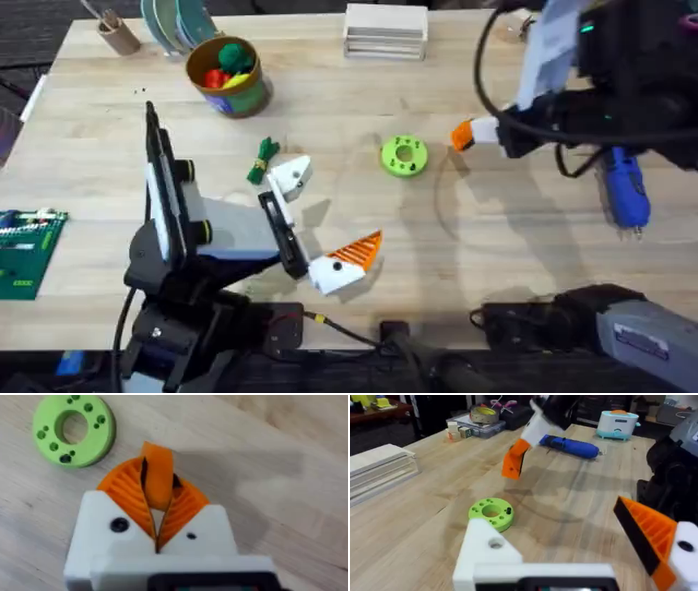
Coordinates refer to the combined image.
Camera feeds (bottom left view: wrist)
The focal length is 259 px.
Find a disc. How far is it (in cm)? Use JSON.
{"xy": [73, 426], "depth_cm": 30.1}
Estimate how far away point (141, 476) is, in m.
0.18
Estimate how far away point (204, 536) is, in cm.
14.2
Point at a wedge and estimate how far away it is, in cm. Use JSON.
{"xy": [157, 474], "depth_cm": 18.1}
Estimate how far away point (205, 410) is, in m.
0.29
